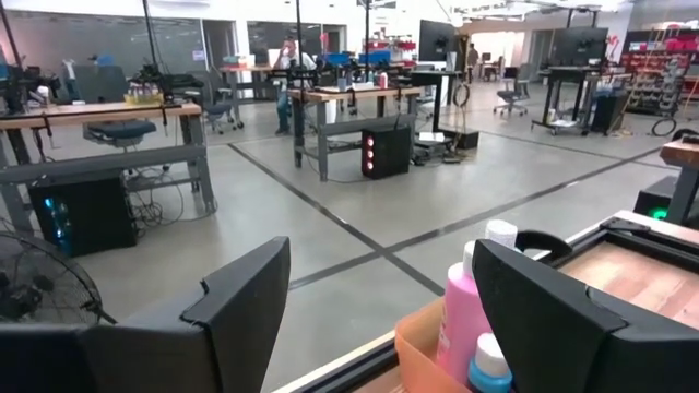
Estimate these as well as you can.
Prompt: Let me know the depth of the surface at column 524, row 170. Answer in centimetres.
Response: 351.3 centimetres

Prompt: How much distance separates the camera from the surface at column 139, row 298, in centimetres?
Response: 183.5 centimetres

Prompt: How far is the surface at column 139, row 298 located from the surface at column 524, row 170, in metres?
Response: 3.392 metres

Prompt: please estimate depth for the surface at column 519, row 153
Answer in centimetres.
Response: 407.7 centimetres

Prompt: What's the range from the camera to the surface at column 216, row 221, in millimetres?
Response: 2673 millimetres

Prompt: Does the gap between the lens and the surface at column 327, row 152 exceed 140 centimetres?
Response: Yes

